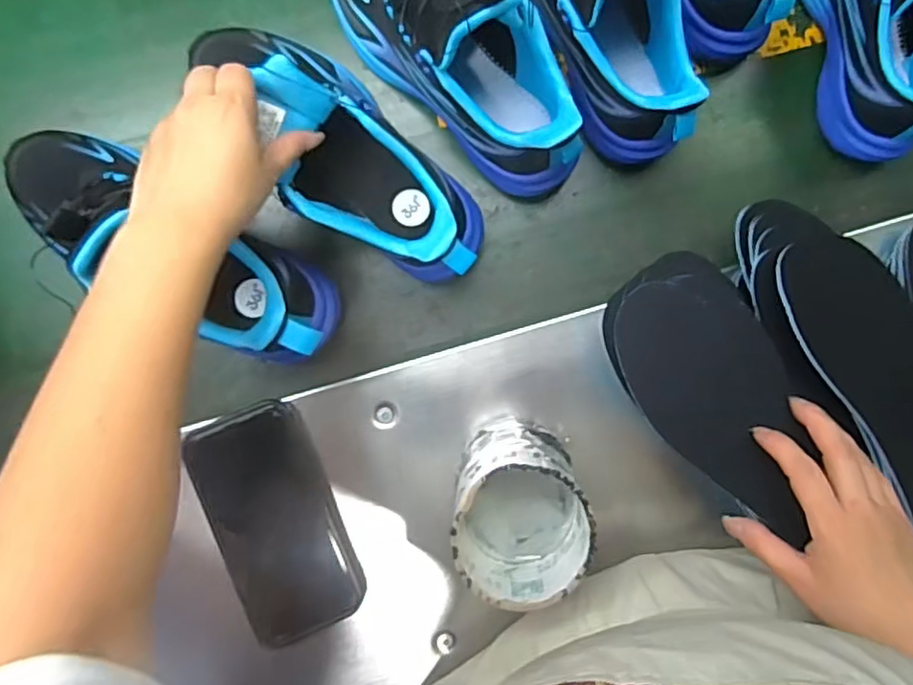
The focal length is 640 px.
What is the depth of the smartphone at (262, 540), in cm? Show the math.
Edge pixels: (233, 417), (322, 631)
True size parallel to the image plane ≈ 16.3 cm
Apparent size = √((322 − 233)² + (631 − 417)²) = 232 px
Distance = focal length × true size ÷ apparent size = 640 × 16.3 ÷ 232 = 45.0 cm
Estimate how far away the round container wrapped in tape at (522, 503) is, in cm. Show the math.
Edge pixels: (517, 418), (517, 612)
True size parallel to the image plane ≈ 12.8 cm
Apparent size = 612 − 418 = 194 px
Distance = focal length × true size ÷ apparent size = 640 × 12.8 ÷ 194 = 42.2 cm
